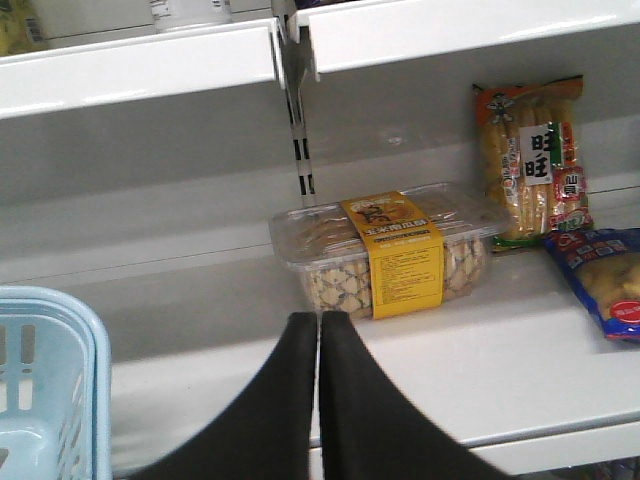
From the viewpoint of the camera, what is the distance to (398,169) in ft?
2.169

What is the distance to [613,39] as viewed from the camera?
613 millimetres

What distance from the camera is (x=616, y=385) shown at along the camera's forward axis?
1.261 feet

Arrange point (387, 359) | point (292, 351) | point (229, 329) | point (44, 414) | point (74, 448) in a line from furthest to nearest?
point (229, 329) > point (387, 359) > point (44, 414) > point (74, 448) > point (292, 351)

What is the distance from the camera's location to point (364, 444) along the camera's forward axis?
6.6cm

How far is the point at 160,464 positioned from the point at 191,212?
0.632 metres

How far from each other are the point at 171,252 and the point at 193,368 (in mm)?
245

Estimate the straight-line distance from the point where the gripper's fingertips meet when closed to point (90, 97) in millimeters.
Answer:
214

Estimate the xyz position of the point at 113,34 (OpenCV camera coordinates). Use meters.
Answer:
(-0.238, -0.221, 0.577)

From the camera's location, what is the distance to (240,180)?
658 millimetres

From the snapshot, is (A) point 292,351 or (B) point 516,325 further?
(B) point 516,325

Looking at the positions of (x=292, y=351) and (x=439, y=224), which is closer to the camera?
(x=292, y=351)

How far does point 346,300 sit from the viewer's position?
496mm

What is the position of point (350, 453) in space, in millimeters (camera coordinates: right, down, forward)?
(4, 29, 64)

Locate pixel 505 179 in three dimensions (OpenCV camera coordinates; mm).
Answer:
(224, -55, 599)

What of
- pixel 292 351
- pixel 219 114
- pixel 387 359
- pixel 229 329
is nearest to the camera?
pixel 292 351

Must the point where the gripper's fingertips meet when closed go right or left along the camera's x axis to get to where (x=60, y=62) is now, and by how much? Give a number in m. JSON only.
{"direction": "left", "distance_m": 0.135}

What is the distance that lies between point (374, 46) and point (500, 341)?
1.037 ft

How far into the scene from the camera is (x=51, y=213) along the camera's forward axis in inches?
26.14

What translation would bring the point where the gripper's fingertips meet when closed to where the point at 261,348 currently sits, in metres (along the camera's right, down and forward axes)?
(-0.059, 0.095, 0.383)

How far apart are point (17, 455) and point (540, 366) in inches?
15.82

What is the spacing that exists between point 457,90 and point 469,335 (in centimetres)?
31.9

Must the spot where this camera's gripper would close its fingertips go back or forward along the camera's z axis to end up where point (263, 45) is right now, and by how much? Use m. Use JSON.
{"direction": "forward", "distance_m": 0.144}

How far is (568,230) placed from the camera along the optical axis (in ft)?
1.946

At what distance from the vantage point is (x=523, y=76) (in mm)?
624

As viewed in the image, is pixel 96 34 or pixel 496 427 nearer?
pixel 496 427

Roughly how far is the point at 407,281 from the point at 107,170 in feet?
1.363
